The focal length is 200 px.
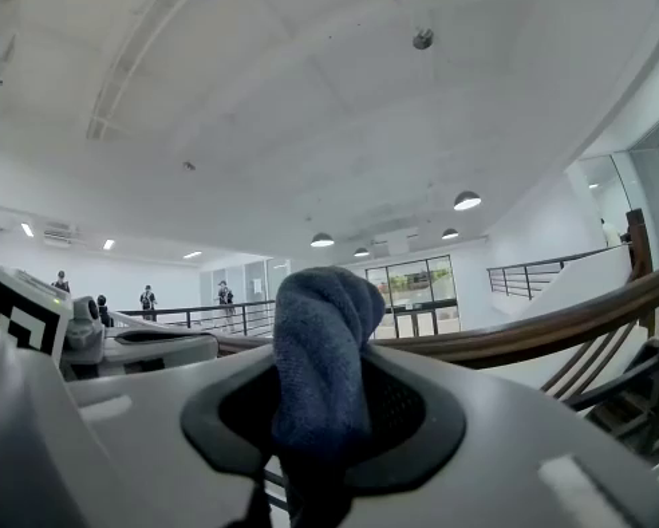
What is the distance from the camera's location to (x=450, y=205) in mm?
5690

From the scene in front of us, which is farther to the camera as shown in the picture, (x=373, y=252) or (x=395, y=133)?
(x=373, y=252)

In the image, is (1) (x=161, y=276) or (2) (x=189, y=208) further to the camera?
(1) (x=161, y=276)

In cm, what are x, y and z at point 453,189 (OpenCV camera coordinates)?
(338.1, -195.9, 476.7)

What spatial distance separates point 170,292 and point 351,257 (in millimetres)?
7254

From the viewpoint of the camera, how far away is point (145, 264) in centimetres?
572.7

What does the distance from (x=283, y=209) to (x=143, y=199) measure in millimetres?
3293

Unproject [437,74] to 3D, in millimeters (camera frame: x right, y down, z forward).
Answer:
(1453, -2465, 1815)

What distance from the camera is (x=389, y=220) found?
21.901 feet

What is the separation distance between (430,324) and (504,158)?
623.1 cm

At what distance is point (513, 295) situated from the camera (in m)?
4.37

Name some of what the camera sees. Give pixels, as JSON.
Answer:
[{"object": "cloth", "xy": [326, 335]}]

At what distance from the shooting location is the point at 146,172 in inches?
90.73

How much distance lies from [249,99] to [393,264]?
7.48 metres

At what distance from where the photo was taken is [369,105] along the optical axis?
240.0 cm

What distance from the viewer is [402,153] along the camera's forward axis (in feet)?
11.44

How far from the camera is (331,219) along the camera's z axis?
601.1 cm

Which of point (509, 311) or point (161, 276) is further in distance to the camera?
point (161, 276)
